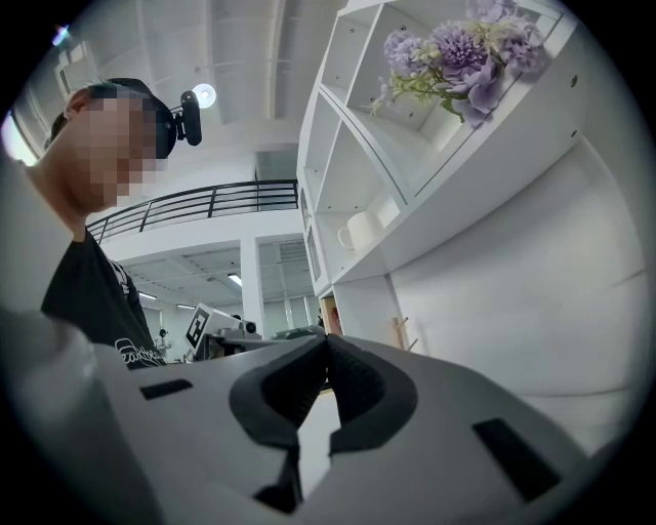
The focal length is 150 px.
Operator: How far would I have to move to get from pixel <301, 256> to pixel <244, 183> in a straight line? Answer in m. Reply in plain English.
Robot: Straight line: 1.84 m.
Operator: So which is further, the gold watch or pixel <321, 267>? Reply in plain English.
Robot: This image doesn't seem to have a gold watch in it.
Operator: What's the z-distance of pixel <338, 159> from the camera? Answer in m. Reply in plain English.
Robot: The camera is 0.42 m from pixel <338, 159>.
